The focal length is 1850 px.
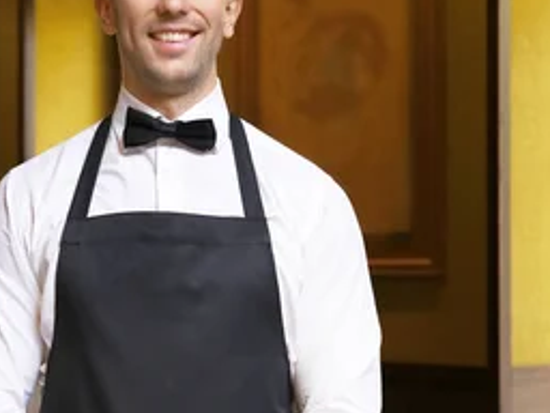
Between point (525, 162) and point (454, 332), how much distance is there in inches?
21.0

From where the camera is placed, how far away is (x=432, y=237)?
5.45 meters

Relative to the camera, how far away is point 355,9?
224 inches

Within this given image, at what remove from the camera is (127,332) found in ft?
6.57

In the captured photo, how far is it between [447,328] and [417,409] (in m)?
0.28

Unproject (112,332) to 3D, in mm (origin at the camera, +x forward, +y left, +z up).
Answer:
(2001, 176, -136)

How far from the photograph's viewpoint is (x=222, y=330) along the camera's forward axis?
2.01m

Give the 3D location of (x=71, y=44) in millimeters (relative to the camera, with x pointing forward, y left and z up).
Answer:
(7273, 798, 638)

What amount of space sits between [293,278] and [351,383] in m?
0.13

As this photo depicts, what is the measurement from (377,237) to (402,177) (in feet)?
0.70

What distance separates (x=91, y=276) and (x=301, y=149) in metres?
3.80

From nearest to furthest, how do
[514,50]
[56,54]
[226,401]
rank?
[226,401] < [514,50] < [56,54]

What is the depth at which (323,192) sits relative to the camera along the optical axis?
6.90ft

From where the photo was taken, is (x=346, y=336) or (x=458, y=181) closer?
(x=346, y=336)

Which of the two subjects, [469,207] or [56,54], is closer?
[469,207]

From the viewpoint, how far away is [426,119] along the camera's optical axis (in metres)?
5.46

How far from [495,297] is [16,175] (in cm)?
332

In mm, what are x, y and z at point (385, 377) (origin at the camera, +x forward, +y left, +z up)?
(5701, -341, -527)

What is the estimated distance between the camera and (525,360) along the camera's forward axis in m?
5.37

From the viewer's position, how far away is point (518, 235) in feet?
17.6

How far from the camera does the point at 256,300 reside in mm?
2033

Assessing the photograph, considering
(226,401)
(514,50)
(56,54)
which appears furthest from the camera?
(56,54)

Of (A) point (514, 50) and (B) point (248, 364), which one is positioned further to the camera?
(A) point (514, 50)
